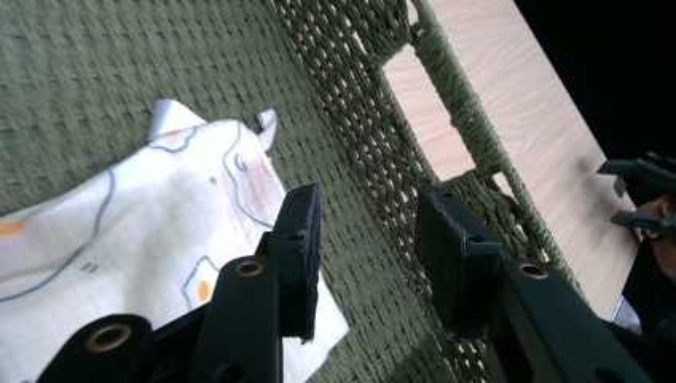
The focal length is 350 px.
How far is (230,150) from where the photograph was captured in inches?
8.38

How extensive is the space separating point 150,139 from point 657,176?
58.7cm

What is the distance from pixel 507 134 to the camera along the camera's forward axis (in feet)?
1.398

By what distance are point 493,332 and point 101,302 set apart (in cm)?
16.8

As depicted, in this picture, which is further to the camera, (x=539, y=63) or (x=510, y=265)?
(x=539, y=63)

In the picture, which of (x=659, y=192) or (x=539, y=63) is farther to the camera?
(x=539, y=63)

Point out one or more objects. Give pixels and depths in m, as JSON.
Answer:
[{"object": "green woven basket", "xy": [351, 104], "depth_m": 0.246}, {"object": "white cloth", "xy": [120, 232], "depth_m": 0.172}]

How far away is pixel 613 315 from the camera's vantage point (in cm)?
41.9

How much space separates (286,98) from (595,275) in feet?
1.411

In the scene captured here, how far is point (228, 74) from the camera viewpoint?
241 mm

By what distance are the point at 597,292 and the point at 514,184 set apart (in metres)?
0.352

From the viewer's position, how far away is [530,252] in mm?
179

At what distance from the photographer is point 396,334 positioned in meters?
0.244

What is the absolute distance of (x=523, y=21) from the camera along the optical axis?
0.572m

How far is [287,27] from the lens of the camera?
0.272 meters

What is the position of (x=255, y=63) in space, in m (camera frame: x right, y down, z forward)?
(-0.061, -0.095, 0.255)

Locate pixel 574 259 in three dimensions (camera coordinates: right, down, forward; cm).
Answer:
(28.4, 8.1, 41.2)

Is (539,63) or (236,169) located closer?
(236,169)
